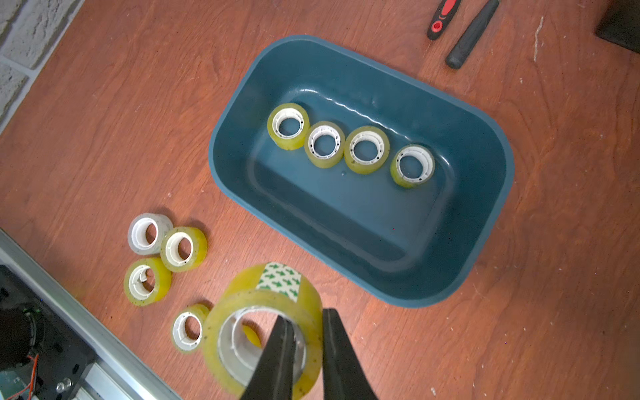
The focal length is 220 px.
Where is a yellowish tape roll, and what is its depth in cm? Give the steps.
Location: (178, 264)
Edge pixels: (160, 249), (207, 249)
Apparent size = 207 - 160 = 47 px
Real size ≈ 5.1 cm
Distance = focal length × real size / apparent size = 220 × 5.1 / 47 = 23.9 cm
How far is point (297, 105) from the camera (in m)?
0.257
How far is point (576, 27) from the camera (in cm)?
24.8
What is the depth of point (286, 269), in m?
0.087
